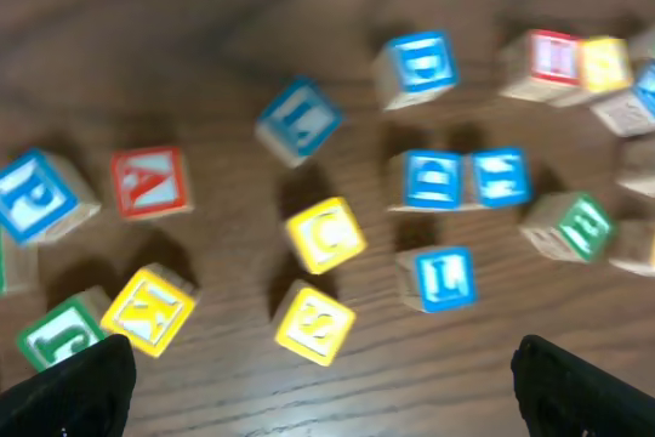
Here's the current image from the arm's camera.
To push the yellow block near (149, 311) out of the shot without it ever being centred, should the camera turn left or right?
Right

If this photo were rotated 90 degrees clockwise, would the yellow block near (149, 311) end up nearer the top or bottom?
Top

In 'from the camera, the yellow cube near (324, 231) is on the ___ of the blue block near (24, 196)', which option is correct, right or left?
Right

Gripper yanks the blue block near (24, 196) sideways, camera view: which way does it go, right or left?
Right

